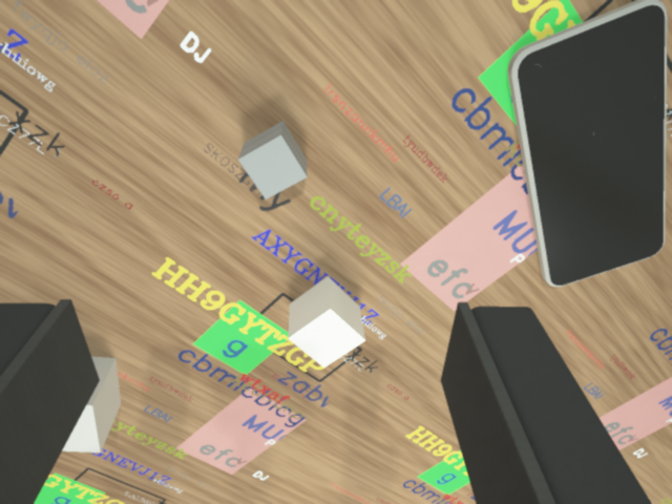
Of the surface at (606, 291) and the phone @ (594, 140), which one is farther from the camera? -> The surface at (606, 291)
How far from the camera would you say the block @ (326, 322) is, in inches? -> About 9.9 inches
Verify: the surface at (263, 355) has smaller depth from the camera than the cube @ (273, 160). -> No
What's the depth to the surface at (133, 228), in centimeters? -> About 24.8 centimeters
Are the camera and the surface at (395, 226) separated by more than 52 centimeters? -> No
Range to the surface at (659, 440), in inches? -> About 15.0 inches
